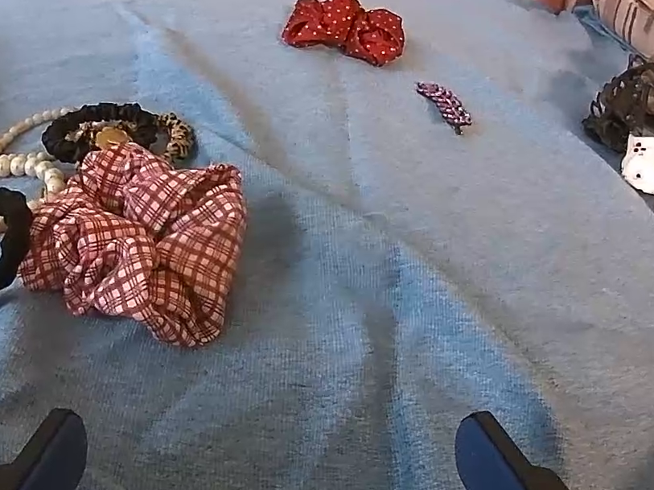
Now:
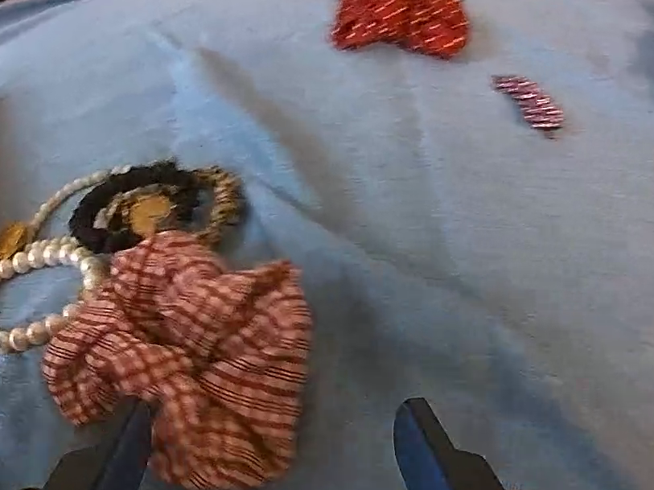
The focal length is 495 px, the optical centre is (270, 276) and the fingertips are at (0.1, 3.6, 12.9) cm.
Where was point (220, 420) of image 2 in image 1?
[166, 279]
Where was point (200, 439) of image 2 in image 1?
[148, 290]
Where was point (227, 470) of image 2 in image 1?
[168, 317]
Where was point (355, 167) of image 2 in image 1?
[290, 133]
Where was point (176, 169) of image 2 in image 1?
[140, 109]
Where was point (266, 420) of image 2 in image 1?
[205, 283]
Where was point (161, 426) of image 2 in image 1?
[115, 276]
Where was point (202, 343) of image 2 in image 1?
[156, 218]
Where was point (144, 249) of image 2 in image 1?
[112, 152]
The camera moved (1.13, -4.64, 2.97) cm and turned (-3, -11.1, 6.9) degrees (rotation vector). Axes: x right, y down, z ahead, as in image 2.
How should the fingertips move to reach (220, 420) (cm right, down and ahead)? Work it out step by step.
In image 1: (166, 279)
Lens distortion: small
With the camera's turn undone = (166, 279) rotated by (3, 11.1, -6.9) degrees = (263, 260)
Shift in y = 260 - 420 = -160 px
Pixels from centre = 260 - 276 = -16 px
Depth = (focal length * move down - pixels from centre * move ahead) / shift = (495 * (-4.64) - (-16) * 2.97) / (-160) = (-2296.8 - (-47.52)) / (-160) = -2249.28 / (-160) = 14.1 cm
Right of the camera = (x - centre x) * depth / focal length = (220 - 270) * 14.1 / 495 = -1.4 cm
Down from the camera = (y - centre y) * depth / focal length = (420 - 276) * 14.1 / 495 = 4.1 cm
Offset = (right, down, depth) - fingertips = (-1.4, 4.1, 14.1) - (0.1, 3.6, 12.9) = (-1.5, 0.5, 1.2) cm
Between the fingers? maybe
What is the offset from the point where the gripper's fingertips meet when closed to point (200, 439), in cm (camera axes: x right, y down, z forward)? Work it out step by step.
In image 1: (148, 290)
Lens distortion: small
With the camera's turn undone = (148, 290) rotated by (3, 11.1, -6.9) degrees = (247, 272)
Shift in y = 272 - 439 = -167 px
Pixels from centre = 272 - 276 = -4 px
Depth = (focal length * move down - pixels from centre * move ahead) / shift = (495 * (-4.64) - (-4) * 2.97) / (-167) = (-2296.8 - (-11.88)) / (-167) = -2284.92 / (-167) = 13.7 cm
Right of the camera ≈ -2.0 cm
Down from the camera ≈ 4.7 cm
Offset = (right, down, depth) - fingertips = (-2.0, 4.7, 13.7) - (0.1, 3.6, 12.9) = (-2.1, 1.1, 0.8) cm
Between the fingers? maybe
